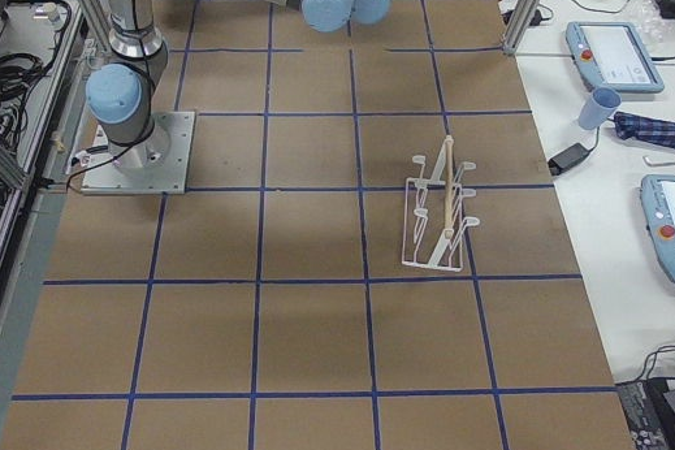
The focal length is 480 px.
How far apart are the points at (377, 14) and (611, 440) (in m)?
0.90
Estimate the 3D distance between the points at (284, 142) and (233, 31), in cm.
45.1
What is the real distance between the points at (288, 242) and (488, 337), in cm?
47.5
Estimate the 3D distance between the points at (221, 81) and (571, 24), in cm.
113.1
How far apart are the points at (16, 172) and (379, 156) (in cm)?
154.3
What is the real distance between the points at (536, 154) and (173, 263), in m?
0.94
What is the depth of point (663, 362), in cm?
104.0
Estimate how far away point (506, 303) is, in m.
1.03
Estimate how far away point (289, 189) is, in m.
1.18
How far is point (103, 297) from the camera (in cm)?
104.6
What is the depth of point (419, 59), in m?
1.40
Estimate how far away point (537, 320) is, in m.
1.01
